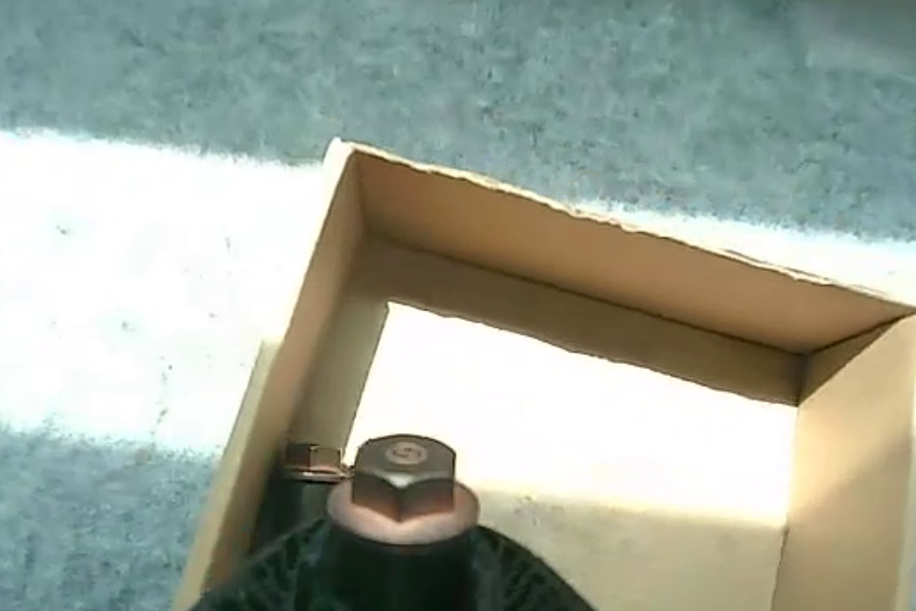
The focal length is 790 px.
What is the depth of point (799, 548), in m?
0.216
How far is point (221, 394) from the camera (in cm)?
21.7
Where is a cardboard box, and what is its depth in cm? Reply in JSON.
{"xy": [683, 418], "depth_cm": 22.9}
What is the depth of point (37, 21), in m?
0.235
